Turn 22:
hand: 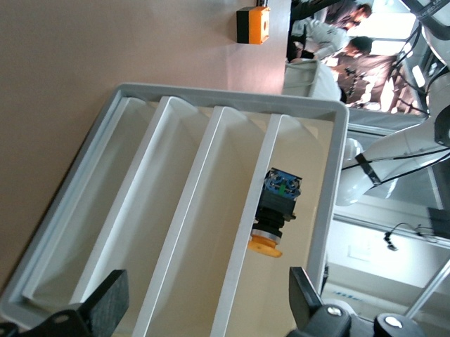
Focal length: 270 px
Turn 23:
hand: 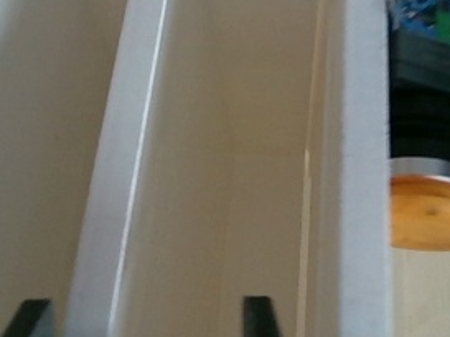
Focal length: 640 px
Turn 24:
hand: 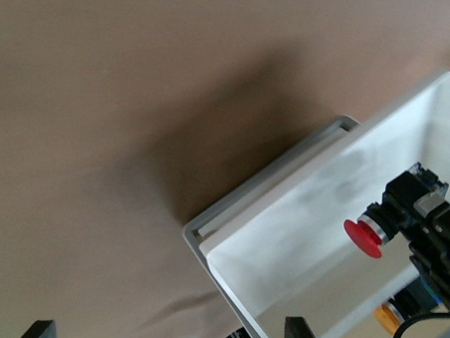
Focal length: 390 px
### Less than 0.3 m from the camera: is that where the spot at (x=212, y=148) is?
No.

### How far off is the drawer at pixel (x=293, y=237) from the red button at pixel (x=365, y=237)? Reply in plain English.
Roughly 0.107 m in a straight line.

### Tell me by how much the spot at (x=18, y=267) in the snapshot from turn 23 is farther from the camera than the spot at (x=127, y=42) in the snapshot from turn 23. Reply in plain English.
Close to 0.081 m.

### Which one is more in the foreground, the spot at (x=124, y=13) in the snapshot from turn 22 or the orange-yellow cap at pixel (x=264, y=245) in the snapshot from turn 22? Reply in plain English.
The nearer one is the orange-yellow cap at pixel (x=264, y=245) in the snapshot from turn 22.

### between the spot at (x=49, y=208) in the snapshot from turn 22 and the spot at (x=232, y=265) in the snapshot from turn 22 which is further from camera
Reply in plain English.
The spot at (x=49, y=208) in the snapshot from turn 22 is the more distant one.

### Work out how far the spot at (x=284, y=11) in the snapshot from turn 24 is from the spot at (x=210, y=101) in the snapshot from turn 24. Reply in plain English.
0.113 m

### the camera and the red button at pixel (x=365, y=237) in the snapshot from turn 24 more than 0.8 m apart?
No.

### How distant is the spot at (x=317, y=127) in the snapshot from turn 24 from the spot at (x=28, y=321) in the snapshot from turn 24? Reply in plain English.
Straight line: 0.465 m.

